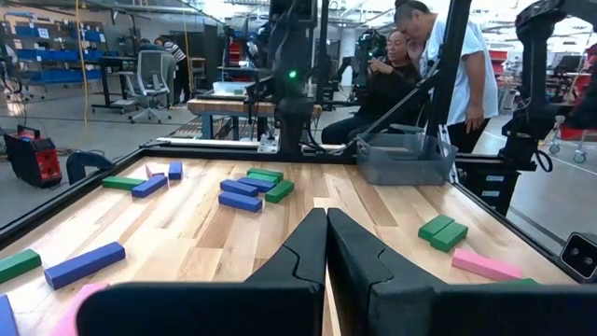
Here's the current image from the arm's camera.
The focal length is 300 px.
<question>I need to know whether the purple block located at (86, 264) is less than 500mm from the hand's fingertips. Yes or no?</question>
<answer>Yes.</answer>
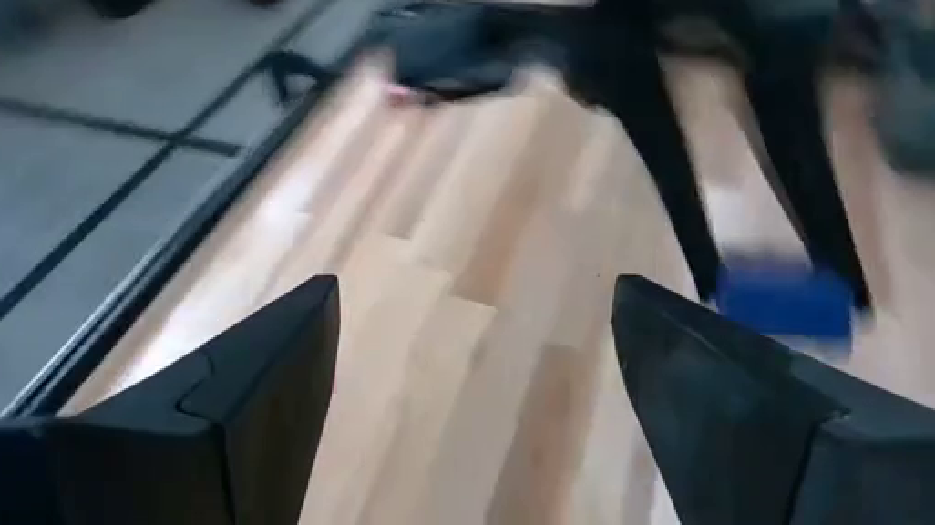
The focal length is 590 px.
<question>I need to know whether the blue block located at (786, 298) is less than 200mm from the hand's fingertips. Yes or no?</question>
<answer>Yes.</answer>
